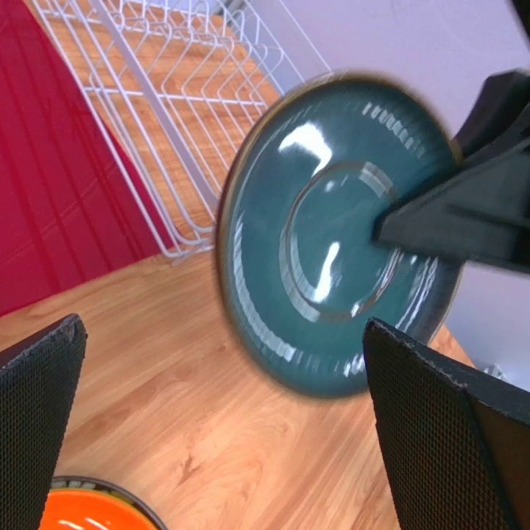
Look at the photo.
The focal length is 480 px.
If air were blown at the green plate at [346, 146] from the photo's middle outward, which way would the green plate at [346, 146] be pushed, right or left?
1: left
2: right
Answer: 2
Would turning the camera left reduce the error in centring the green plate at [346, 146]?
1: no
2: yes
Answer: 1
